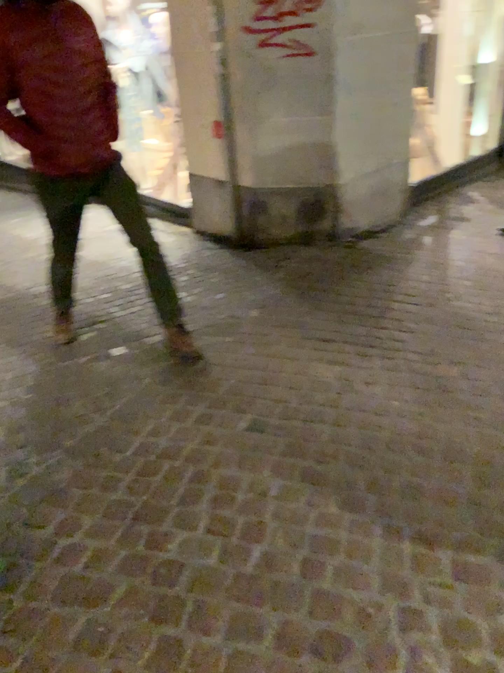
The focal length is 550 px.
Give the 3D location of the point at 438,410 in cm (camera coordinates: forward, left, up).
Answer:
(216, -73, -32)

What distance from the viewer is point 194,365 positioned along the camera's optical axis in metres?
2.59

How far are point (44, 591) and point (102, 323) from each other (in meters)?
1.84

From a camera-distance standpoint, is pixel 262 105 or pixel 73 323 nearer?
pixel 73 323

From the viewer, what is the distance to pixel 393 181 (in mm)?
4328

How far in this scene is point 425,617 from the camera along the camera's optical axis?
1380 millimetres

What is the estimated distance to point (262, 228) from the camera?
13.6ft

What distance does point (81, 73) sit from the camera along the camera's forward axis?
2.29m

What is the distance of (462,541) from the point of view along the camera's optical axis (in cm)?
158

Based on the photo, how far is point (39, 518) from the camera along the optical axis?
5.79 feet

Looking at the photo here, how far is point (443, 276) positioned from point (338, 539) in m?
2.22

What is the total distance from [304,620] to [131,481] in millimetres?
776

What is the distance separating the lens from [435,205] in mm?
4949

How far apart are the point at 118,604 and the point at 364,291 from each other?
7.40ft

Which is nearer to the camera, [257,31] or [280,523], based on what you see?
[280,523]

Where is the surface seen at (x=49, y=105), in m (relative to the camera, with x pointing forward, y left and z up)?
(2.25, 0.82, 0.91)

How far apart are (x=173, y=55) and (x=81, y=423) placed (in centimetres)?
313

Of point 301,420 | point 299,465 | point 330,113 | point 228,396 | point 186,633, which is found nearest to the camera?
point 186,633

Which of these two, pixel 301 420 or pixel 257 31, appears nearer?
pixel 301 420

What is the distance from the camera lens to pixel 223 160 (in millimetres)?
4238

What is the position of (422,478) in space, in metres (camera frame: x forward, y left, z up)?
(1.83, -0.57, -0.49)

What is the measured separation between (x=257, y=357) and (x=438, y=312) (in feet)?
3.42

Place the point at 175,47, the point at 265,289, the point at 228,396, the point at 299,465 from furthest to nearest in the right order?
the point at 175,47, the point at 265,289, the point at 228,396, the point at 299,465
